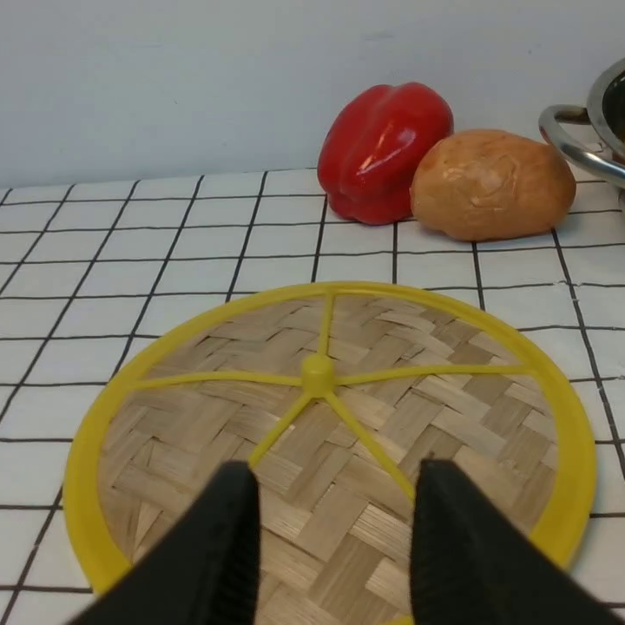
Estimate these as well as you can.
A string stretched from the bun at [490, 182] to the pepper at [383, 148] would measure 69 millimetres.
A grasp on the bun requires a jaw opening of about 61 millimetres.
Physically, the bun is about 91 millimetres in length.
